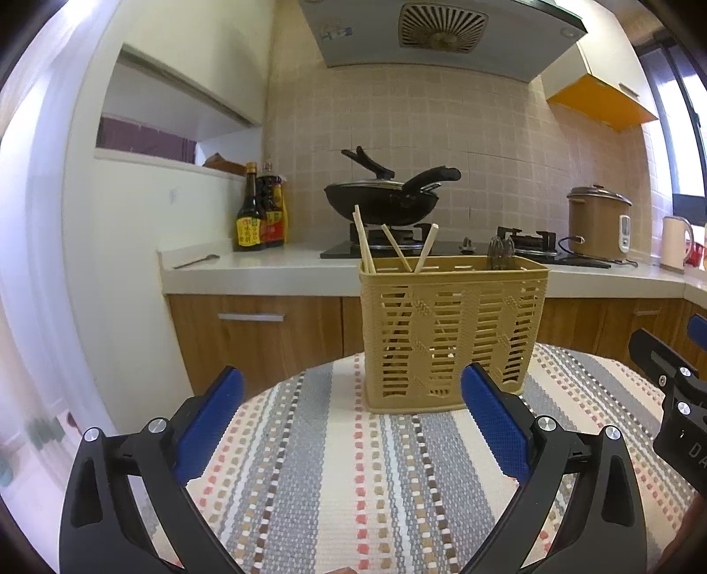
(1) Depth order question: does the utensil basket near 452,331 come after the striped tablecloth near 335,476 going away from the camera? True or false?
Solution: True.
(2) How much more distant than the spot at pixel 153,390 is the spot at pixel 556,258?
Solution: 0.09 m more distance.
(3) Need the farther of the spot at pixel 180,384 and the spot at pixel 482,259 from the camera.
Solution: the spot at pixel 180,384
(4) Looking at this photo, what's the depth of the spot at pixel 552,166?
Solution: It's 0.82 m away.
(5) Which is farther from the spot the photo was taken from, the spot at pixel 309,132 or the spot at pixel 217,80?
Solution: The spot at pixel 309,132 is farther.
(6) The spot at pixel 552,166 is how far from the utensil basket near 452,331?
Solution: Close to 1.12 m.
